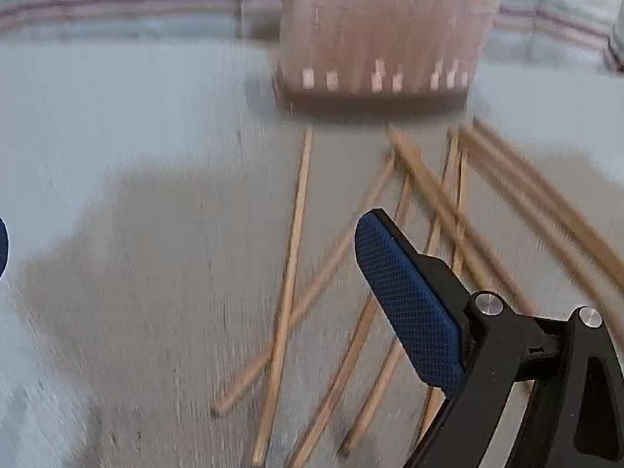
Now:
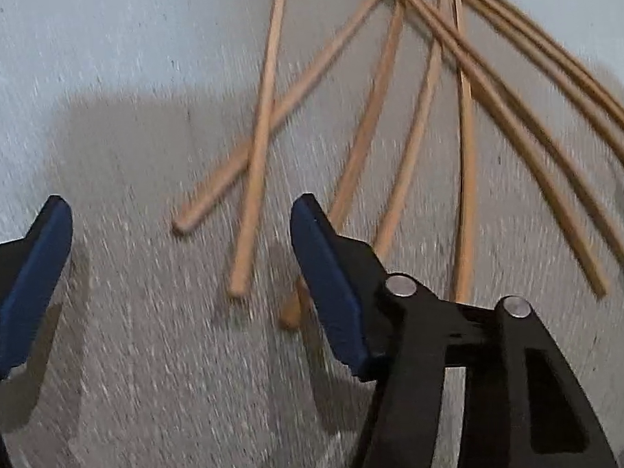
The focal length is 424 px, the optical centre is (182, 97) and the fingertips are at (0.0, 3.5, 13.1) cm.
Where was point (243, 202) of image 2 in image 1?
[265, 390]
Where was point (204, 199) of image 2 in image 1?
[236, 389]
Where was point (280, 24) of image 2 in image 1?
[302, 219]
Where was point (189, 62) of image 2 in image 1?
[223, 259]
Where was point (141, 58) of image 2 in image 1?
[182, 253]
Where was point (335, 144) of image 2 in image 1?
[339, 335]
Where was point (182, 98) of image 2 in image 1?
[218, 295]
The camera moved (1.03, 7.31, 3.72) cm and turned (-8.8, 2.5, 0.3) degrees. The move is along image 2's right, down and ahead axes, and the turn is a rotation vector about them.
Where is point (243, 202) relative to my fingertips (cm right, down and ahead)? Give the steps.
In image 1: (265, 390)
Lens distortion: too large to triangulate
Estimated depth ≈ 14.7 cm
Right of the camera = (x - centre x) · depth / focal length = (243 - 182) · 14.7 / 424 = 2.1 cm
Down from the camera = (y - centre y) · depth / focal length = (202 - 97) · 14.7 / 424 = 3.6 cm
From the fingertips = (right, down, depth) - fingertips = (2.1, 3.6, 14.7) - (0.0, 3.5, 13.1) = (2.1, 0.1, 1.6) cm
Would the fingertips close on that exact spot? maybe
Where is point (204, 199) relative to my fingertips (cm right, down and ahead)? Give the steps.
In image 1: (236, 389)
Lens distortion: too large to triangulate
Estimated depth ≈ 14.6 cm
Right of the camera = (x - centre x) · depth / focal length = (204 - 182) · 14.6 / 424 = 0.8 cm
Down from the camera = (y - centre y) · depth / focal length = (199 - 97) · 14.6 / 424 = 3.5 cm
From the fingertips = (right, down, depth) - fingertips = (0.8, 3.5, 14.6) - (0.0, 3.5, 13.1) = (0.8, 0.0, 1.5) cm
Would the fingertips close on that exact spot? maybe
